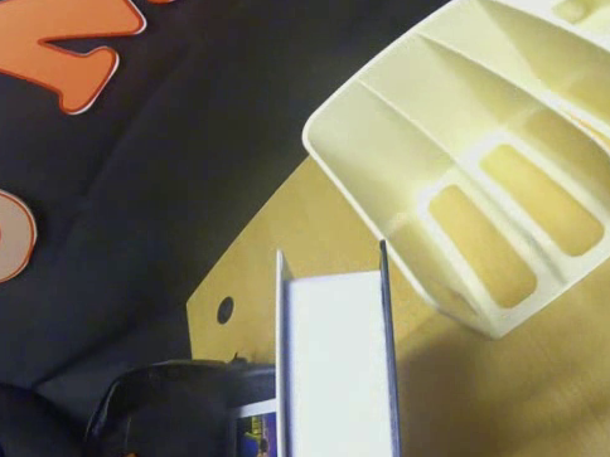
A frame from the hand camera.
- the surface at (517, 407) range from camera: 28.3 cm
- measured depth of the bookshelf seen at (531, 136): 38.0 cm
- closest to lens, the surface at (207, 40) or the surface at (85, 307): the surface at (207, 40)
